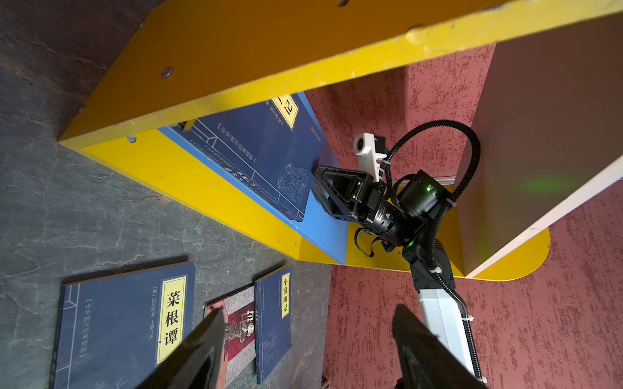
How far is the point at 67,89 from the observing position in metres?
0.21

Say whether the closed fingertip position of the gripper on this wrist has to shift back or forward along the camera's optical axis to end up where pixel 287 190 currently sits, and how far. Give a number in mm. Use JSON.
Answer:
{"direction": "forward", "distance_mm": 168}

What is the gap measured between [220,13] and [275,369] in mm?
615

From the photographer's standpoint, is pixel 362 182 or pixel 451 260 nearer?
pixel 362 182

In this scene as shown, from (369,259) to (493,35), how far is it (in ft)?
1.66

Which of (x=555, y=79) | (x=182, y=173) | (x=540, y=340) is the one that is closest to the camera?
(x=555, y=79)

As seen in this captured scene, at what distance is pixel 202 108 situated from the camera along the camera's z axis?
0.13 metres

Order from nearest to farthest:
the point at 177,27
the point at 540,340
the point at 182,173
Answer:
1. the point at 177,27
2. the point at 182,173
3. the point at 540,340

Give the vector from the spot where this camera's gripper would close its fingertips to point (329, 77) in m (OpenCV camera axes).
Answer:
(0.010, -0.100, 0.005)

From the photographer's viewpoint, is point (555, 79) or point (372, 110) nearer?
point (555, 79)

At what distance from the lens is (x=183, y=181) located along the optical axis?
12.01 inches

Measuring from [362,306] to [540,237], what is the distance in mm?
595

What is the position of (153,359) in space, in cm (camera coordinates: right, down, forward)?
(-18.5, 18.5, 26.0)

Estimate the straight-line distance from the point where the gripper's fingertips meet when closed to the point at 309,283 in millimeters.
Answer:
629

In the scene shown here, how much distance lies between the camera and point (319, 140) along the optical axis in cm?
33.5

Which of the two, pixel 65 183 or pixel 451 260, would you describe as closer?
pixel 65 183

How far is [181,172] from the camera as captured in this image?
302mm

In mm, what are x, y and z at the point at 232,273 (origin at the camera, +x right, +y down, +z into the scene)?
(-139, 136, 397)

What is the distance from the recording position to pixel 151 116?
0.480 feet

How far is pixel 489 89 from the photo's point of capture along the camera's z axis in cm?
28.2

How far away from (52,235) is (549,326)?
109.3 cm

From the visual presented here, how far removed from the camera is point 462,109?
0.57 meters

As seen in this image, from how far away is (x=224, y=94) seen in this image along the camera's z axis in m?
0.12

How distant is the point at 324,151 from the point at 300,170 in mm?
96

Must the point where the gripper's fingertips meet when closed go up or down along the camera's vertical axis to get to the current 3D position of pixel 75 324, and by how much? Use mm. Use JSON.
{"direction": "down", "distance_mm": 63}

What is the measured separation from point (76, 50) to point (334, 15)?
27.4cm

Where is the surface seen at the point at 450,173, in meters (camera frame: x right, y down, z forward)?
(0.545, -0.072, 0.842)
